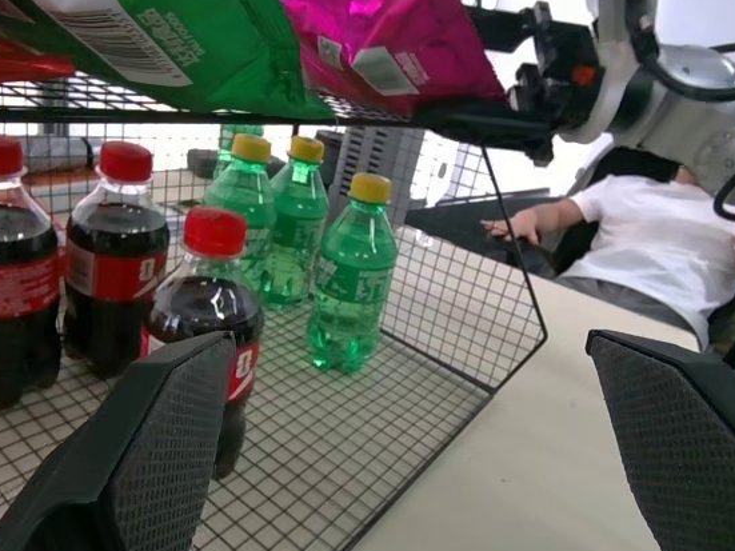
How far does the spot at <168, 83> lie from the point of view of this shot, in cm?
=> 15.7
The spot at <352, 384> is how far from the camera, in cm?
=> 41.3
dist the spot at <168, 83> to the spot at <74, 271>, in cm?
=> 20.2
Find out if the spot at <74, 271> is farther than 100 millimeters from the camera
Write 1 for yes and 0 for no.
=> 1
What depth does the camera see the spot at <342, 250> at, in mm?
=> 383
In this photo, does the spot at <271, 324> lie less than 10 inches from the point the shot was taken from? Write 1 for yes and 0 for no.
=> 0
